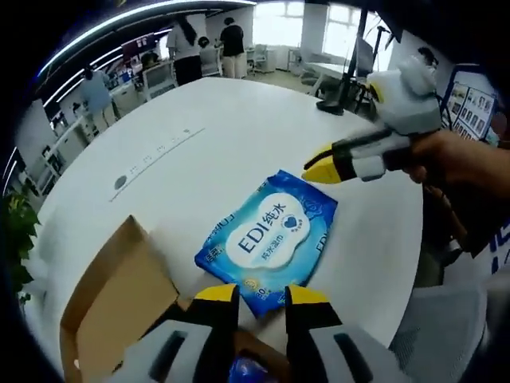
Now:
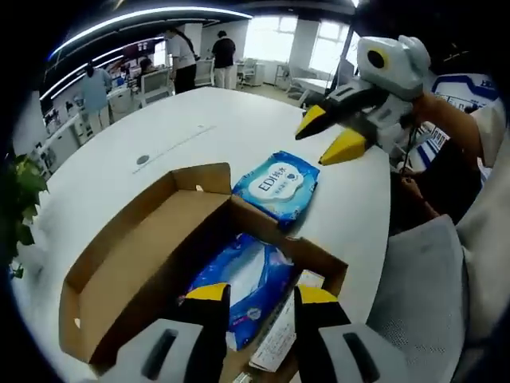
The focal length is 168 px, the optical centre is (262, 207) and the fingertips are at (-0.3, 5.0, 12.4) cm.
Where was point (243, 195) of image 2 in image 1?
[216, 257]
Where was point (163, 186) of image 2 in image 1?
[126, 235]
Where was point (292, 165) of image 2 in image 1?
[295, 198]
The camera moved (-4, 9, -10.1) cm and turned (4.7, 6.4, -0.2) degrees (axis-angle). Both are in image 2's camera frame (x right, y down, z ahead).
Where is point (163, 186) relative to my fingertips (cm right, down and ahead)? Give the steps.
In image 1: (126, 235)
Lens distortion: too large to triangulate
Depth ≈ 25.7 cm
Right of the camera ≈ -17.4 cm
Down from the camera ≈ -3.8 cm
Offset = (right, down, depth) − fingertips = (-17.4, -3.8, 25.7) − (-0.3, 5.0, 12.4) = (-17.1, -8.8, 13.3) cm
Would the fingertips close on that exact spot? no
